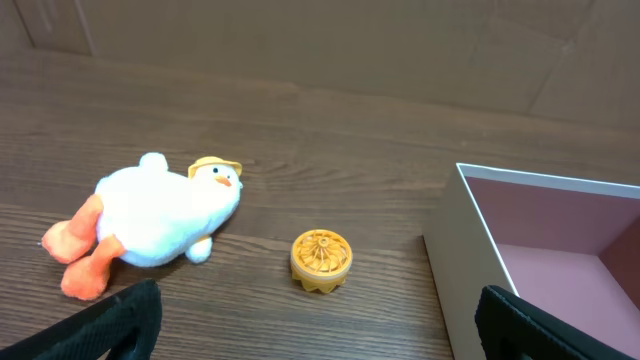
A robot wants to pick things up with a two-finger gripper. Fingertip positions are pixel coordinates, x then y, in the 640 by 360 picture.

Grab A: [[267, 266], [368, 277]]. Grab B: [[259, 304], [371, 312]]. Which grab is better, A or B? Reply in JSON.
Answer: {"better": "A", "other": "misses"}

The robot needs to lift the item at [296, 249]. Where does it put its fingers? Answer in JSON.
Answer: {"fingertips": [[279, 257], [359, 273]]}

